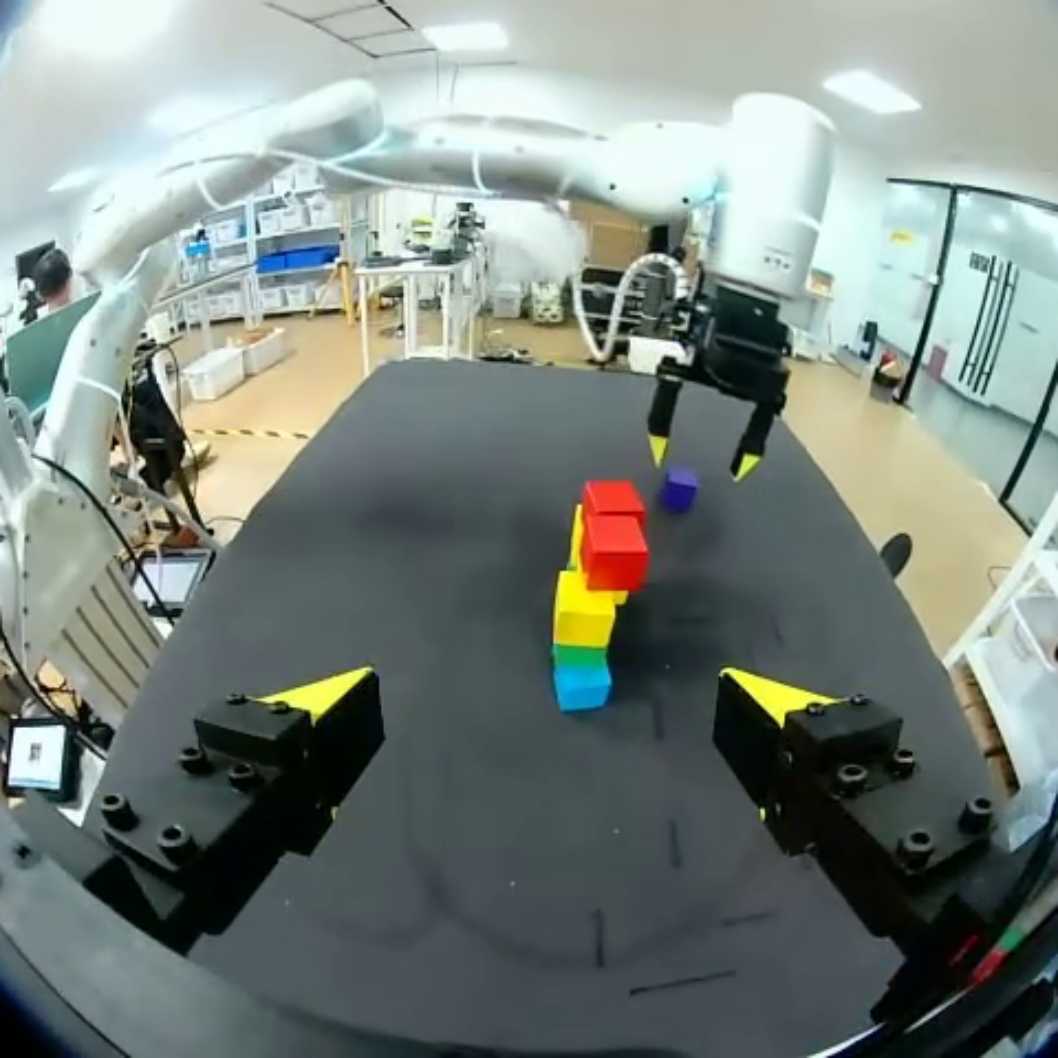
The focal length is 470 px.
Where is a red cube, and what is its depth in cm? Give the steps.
Pixel: (611, 545)
Edges: (614, 516), (614, 589)
Apparent span = 589 − 516 = 73 px
Real span ≈ 3.9 cm
Depth = focal length × real span / apparent span = 470 × 3.9 / 73 = 25.1 cm
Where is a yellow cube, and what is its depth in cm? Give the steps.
Pixel: (583, 622)
Edges: (557, 607), (614, 611)
Apparent span = √((614 − 557)² + (611 − 607)²) = 57 px
Real span ≈ 3.0 cm
Depth = focal length × real span / apparent span = 470 × 3.0 / 57 = 24.7 cm
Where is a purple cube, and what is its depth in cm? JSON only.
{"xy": [679, 483], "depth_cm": 46.1}
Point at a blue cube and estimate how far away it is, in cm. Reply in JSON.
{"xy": [583, 684], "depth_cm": 27.0}
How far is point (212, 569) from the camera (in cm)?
33.2
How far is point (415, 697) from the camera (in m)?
0.277
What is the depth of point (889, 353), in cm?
349.6
